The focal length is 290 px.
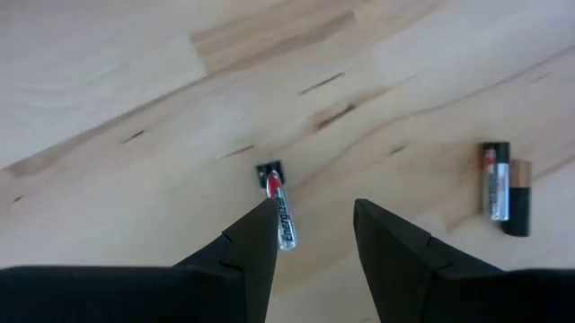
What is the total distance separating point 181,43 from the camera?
0.15 meters

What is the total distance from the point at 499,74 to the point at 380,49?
3.05 inches

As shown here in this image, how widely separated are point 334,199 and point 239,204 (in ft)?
0.18

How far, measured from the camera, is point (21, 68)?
0.14 metres

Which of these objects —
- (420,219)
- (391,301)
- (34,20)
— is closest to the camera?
(391,301)

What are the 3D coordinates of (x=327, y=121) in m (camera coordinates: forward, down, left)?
(0.162, -0.024, -0.021)

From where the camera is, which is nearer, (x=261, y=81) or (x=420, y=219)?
(x=261, y=81)

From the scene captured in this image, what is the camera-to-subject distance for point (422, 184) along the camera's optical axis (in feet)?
0.57

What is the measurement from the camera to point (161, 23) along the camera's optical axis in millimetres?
144

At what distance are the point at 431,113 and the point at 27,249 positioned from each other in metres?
0.23

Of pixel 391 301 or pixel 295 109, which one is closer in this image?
pixel 391 301

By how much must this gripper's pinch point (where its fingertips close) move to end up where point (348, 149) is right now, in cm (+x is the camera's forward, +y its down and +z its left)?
(5.5, -2.8, -2.3)

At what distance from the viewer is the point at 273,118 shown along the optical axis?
0.16m

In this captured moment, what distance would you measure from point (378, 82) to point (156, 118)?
0.398 feet

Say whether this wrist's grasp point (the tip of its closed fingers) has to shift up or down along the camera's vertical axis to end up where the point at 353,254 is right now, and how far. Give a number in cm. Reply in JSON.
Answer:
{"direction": "down", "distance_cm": 3.4}

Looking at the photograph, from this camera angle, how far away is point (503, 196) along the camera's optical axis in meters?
0.18

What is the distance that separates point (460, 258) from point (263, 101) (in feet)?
0.39

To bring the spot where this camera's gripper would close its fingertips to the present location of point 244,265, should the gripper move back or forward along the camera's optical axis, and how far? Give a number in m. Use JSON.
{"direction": "back", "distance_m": 0.049}

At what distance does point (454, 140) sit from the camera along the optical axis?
0.570ft

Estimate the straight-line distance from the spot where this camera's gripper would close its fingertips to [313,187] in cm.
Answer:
5.5

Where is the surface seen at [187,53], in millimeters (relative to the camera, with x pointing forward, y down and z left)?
(148, -57, 52)

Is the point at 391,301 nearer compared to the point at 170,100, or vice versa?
the point at 391,301

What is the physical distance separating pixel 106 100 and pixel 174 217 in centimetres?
6.9

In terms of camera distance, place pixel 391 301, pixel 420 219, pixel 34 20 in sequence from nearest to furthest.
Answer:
pixel 391 301, pixel 34 20, pixel 420 219

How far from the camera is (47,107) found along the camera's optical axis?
0.462ft

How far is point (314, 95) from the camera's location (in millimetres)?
159

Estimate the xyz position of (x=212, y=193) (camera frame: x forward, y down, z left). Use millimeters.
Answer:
(157, 15, 42)
